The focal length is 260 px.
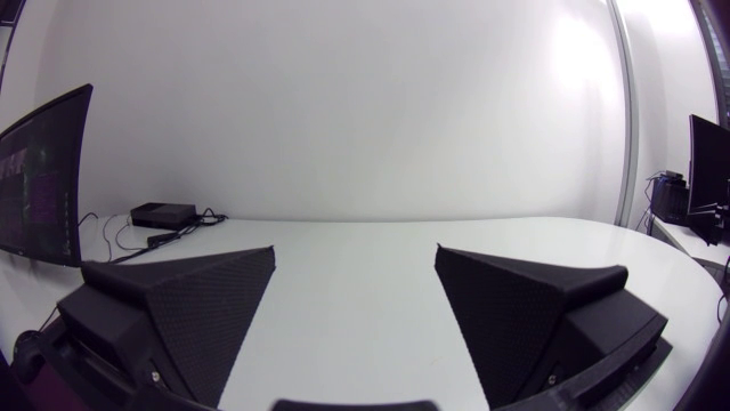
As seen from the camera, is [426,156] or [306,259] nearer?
[306,259]

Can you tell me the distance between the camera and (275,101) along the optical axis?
726mm

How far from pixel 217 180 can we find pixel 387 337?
720 millimetres

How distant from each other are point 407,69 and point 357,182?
1.240 feet

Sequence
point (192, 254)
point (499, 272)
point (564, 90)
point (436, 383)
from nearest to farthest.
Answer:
1. point (499, 272)
2. point (436, 383)
3. point (192, 254)
4. point (564, 90)

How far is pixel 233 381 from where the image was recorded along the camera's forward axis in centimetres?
21.6

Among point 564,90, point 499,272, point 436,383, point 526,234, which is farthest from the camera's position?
point 564,90

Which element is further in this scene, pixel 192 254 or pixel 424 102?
pixel 424 102

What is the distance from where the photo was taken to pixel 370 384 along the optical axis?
0.234 m

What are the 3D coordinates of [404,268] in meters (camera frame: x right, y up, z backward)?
(0.107, -0.172, -0.513)

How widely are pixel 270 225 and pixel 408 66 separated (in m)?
0.639

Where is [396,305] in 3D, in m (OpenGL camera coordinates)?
(0.072, -0.197, -0.392)

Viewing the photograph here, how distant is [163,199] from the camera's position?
2.607ft

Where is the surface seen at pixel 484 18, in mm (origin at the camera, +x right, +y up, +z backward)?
(446, 565, -662)

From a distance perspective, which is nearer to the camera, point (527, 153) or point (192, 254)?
point (192, 254)

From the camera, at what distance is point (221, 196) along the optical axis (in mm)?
796

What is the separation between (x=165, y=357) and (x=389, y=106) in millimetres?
765

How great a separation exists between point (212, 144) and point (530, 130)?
1097mm

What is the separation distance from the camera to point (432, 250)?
59.2 centimetres

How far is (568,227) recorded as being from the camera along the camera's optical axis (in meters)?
0.669

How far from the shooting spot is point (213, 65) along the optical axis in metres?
0.691

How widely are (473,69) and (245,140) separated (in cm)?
76.1

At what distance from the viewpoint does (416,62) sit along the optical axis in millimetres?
705
